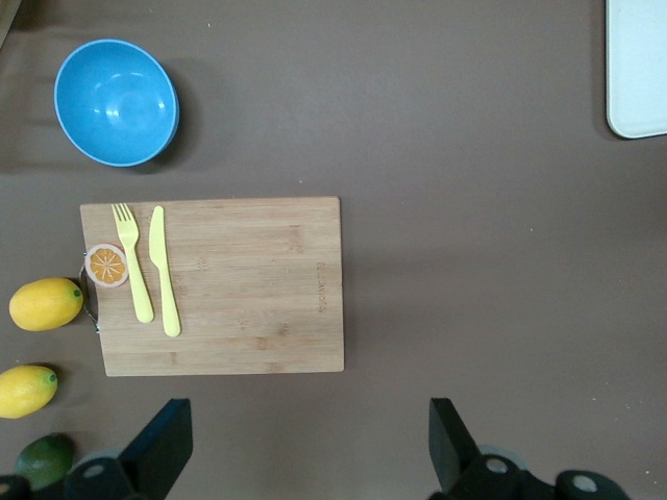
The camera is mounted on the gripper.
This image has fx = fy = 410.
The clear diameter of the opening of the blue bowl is 13 centimetres.
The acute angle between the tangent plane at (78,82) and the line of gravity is 32°.
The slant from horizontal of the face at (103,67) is 53°.
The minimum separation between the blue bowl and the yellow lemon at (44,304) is 16 centimetres.
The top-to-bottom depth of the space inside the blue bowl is 5 centimetres.
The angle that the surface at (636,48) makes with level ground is 1°.
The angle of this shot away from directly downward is 11°.
